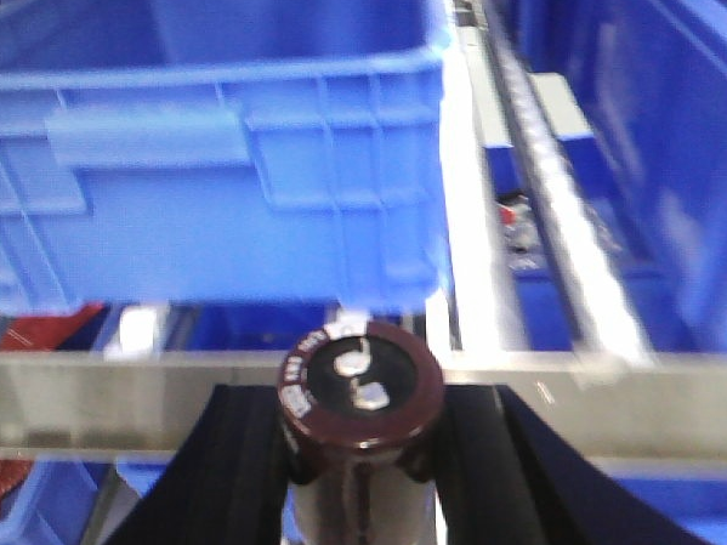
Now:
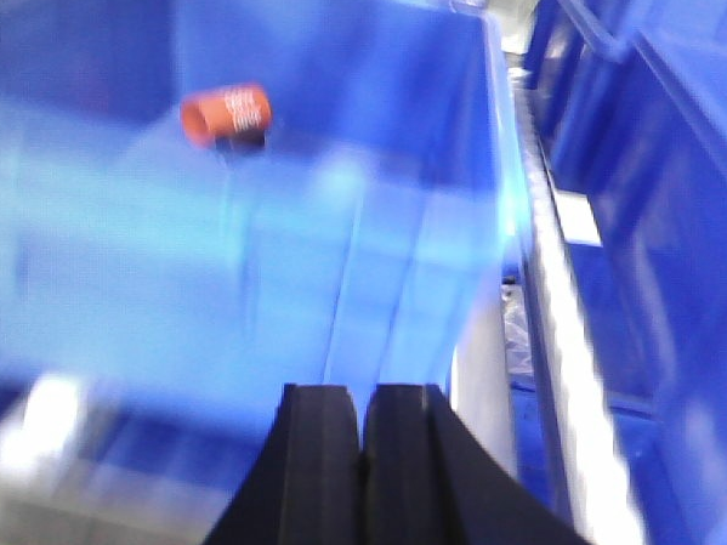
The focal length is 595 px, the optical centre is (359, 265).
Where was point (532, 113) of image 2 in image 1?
[499, 13]
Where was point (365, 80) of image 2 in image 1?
[332, 17]
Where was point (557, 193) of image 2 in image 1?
[533, 76]
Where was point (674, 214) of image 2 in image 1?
[622, 50]
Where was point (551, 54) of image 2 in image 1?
out of view
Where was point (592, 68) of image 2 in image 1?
out of view
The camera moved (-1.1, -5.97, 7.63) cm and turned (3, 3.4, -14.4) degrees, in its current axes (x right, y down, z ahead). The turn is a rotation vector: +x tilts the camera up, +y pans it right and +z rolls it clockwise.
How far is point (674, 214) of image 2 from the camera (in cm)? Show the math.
Same point in image 1: (622, 50)
Lens distortion: small
With the camera's turn undone = (622, 50) rotated by (-3, -3.4, 14.4) degrees = (617, 154)
Parallax in y = 154 − 214 = -60 px
Pixels from centre = 154 − 265 = -111 px
Depth = (focal length × move down − pixels from centre × move ahead) / parallax = (595 × (-5.97) − (-111) × 7.63) / (-60) = (-3552.15 − (-846.93)) / (-60) = -2705.22 / (-60) = 45.1 cm
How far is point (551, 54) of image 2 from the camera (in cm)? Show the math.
Same point in image 1: out of view, so can't triangulate
Depth ≈ 85.1 cm
